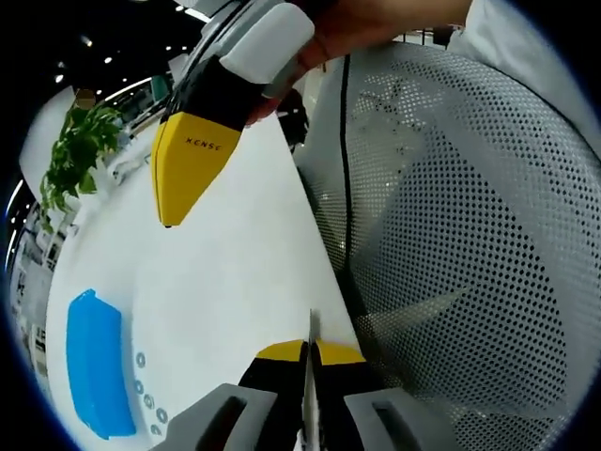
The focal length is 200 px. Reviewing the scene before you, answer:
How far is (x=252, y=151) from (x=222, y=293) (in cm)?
21.4

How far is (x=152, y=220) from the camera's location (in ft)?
0.719

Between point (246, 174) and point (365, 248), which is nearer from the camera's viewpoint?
point (365, 248)

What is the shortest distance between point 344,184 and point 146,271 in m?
0.239

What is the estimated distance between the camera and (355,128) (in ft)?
0.469

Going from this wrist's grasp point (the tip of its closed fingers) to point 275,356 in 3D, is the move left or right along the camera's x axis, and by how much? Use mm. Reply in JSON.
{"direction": "left", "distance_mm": 20}

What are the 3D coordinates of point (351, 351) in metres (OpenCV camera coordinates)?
(0.020, 0.055, 0.088)

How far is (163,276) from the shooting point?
0.164 m

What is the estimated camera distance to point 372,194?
13.6cm

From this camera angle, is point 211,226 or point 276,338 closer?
point 276,338

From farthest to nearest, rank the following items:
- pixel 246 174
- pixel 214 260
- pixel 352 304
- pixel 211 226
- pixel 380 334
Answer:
pixel 246 174
pixel 211 226
pixel 214 260
pixel 352 304
pixel 380 334

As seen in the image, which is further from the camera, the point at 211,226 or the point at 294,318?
the point at 211,226

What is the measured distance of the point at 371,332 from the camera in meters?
0.125

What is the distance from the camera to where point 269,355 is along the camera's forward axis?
0.081 metres

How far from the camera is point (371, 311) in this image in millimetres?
131

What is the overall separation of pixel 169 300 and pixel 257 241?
10.8 cm

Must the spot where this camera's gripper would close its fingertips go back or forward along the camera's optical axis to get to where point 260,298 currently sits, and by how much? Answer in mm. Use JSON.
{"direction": "forward", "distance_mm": 28}

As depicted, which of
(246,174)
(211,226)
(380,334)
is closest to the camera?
(380,334)

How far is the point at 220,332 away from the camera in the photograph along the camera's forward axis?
0.131m

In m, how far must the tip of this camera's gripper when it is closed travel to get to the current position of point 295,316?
0.025

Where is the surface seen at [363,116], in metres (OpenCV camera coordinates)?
(0.042, -0.103, 0.133)

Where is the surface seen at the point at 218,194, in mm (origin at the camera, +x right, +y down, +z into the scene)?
(-115, -60, 220)

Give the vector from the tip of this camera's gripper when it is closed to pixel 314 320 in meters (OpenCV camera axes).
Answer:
(-0.002, -0.004, 0.015)

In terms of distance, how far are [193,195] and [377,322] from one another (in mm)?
131

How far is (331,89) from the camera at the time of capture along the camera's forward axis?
15.1 centimetres

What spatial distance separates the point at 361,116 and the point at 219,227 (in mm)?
170

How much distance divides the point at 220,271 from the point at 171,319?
7.0 centimetres
